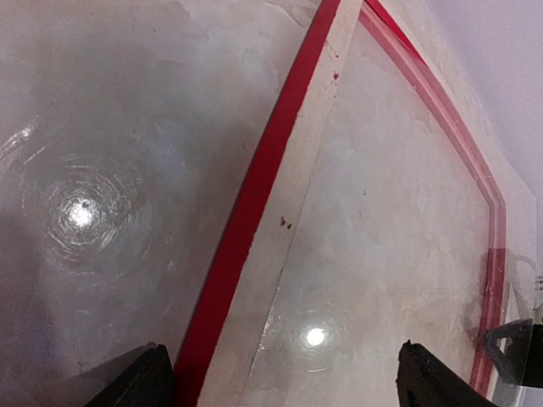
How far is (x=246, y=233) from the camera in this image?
0.382 ft

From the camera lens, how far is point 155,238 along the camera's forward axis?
0.104 meters

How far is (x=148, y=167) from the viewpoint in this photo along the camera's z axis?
0.344 feet

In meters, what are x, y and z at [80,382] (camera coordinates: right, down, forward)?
(-0.058, 0.054, 0.080)

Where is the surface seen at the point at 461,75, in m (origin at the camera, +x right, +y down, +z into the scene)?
(0.239, -0.161, 0.356)

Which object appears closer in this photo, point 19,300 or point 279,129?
point 19,300

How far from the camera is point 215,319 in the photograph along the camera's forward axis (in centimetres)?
10.5

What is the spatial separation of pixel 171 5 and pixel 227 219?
0.293 ft

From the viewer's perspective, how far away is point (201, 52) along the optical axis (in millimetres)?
123

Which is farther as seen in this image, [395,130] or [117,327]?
[395,130]

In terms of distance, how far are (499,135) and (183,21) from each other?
0.538 metres

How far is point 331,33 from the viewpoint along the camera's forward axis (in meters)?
0.156

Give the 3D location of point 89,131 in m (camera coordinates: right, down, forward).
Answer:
(-0.057, -0.022, 0.093)

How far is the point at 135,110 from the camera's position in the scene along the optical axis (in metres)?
0.104

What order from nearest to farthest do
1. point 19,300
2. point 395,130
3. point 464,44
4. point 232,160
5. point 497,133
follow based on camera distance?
1. point 19,300
2. point 232,160
3. point 395,130
4. point 464,44
5. point 497,133

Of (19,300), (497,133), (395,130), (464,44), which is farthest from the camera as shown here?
(497,133)

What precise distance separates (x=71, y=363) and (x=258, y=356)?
0.069 m

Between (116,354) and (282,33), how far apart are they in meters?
0.156

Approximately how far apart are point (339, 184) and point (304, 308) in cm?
6.3

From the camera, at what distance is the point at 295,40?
15.8cm

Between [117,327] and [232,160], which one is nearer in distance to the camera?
[117,327]

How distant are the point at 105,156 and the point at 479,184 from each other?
36.5cm

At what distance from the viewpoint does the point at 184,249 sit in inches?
4.30
